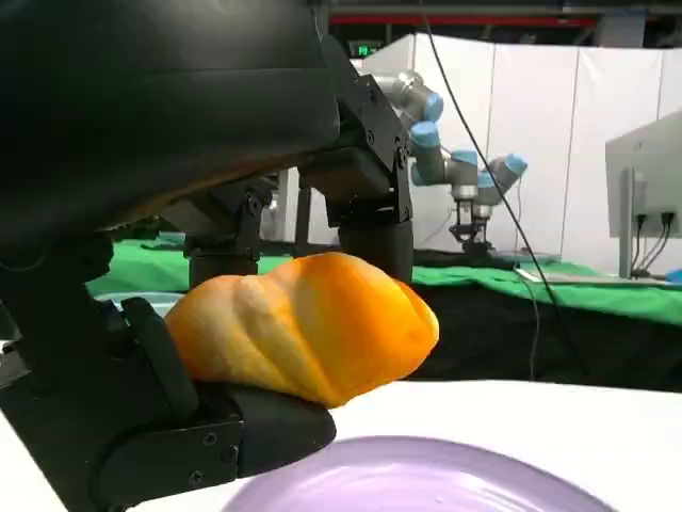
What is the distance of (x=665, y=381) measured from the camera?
72.0cm

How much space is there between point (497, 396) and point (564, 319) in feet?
1.226

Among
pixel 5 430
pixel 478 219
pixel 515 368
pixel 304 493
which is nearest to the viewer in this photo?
pixel 304 493

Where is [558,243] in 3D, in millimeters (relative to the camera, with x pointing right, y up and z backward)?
(1002, 65, -1974)

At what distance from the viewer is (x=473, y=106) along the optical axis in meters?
2.017

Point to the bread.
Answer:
[308, 326]

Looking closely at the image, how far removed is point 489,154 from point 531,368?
58.94 inches

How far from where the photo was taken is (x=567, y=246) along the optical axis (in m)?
1.969

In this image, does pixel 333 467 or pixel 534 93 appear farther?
pixel 534 93

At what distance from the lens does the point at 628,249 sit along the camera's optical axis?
4.165 ft

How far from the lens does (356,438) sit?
268 millimetres

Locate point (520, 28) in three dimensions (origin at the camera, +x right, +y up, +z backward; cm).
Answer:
(122.8, 162.6, -293.5)

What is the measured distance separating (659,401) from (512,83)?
6.232ft

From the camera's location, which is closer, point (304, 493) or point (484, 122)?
point (304, 493)

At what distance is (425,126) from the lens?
3.731ft

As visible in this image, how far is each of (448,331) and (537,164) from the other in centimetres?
154.1

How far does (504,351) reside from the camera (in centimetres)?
75.2

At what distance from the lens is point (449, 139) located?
1.978 metres
